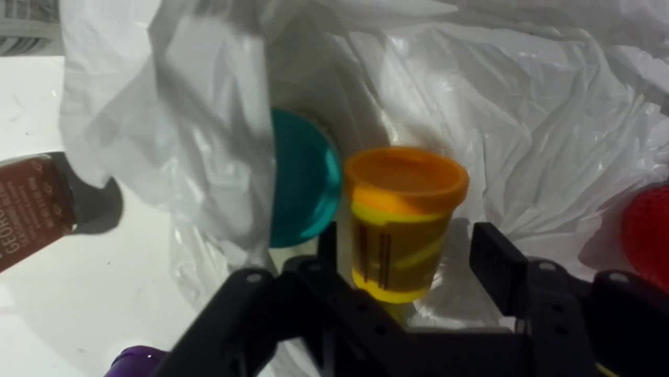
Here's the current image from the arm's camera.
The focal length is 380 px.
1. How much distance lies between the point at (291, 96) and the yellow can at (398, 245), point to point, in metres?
0.081
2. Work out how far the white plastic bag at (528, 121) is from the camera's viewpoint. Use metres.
0.165
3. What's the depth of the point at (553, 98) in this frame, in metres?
0.160
